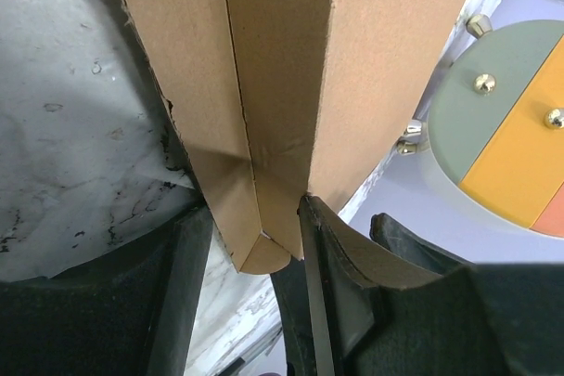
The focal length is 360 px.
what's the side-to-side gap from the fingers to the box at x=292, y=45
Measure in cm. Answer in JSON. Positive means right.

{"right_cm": 1.2}

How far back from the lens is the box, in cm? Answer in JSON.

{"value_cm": 8.5}

